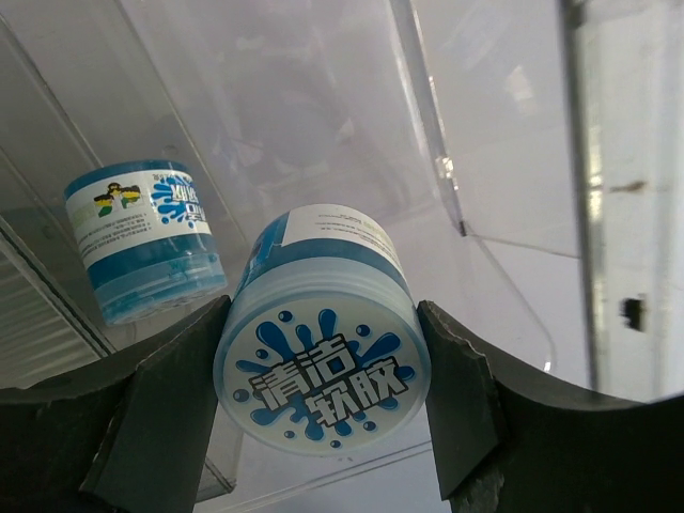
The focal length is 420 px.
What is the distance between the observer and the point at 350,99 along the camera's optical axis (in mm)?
296

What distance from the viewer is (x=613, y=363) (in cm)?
36.7

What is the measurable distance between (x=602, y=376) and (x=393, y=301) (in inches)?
13.59

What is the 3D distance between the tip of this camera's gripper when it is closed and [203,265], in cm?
8.1

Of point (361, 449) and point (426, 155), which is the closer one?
point (361, 449)

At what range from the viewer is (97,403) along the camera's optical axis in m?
0.065

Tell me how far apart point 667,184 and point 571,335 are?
14.0 centimetres

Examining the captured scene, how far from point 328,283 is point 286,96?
217mm

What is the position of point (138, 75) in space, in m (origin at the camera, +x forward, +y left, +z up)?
(0.258, 0.127, 0.117)

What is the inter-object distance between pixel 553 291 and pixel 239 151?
27.2 centimetres

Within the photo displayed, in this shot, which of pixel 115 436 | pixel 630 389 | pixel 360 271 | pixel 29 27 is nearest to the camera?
pixel 115 436

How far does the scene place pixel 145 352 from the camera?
0.094 metres

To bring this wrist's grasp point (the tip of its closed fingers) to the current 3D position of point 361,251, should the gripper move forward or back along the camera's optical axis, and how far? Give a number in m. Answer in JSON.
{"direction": "back", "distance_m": 0.019}

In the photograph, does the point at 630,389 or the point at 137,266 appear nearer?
the point at 137,266

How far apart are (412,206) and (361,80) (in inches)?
3.87

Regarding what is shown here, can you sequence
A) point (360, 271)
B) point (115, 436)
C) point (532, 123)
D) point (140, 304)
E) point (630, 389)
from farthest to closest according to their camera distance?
point (630, 389) → point (532, 123) → point (140, 304) → point (360, 271) → point (115, 436)

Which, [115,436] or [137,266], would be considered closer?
[115,436]

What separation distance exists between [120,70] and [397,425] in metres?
0.261

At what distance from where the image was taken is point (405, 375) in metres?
0.119

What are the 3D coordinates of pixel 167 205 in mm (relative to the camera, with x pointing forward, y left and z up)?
(200, 84, 27)

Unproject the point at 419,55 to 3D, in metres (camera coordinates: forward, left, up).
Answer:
(0.292, -0.054, 0.146)

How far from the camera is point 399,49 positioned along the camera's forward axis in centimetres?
29.0

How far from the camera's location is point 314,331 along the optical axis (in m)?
0.113

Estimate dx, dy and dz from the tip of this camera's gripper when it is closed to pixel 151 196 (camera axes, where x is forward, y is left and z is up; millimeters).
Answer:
(46, 83, 48)

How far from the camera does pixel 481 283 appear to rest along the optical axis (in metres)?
0.340

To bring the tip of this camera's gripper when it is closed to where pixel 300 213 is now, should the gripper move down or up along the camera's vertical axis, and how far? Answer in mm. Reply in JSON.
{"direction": "up", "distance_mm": 35}

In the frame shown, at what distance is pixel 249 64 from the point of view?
0.274m
